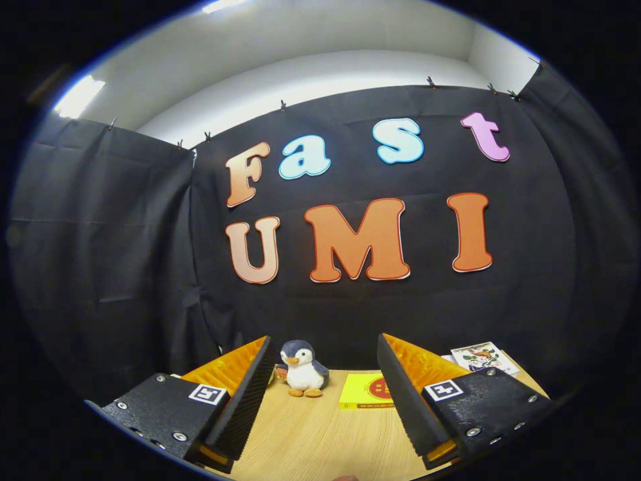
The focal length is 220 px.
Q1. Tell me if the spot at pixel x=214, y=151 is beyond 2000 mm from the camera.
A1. no

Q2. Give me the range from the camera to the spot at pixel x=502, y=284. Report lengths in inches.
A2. 20.9 in

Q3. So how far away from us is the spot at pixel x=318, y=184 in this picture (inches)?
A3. 32.5 in

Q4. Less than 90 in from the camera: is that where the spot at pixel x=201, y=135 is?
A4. yes

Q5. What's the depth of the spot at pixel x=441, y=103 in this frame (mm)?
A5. 630 mm

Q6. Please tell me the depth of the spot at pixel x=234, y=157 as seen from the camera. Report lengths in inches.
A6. 41.4 in

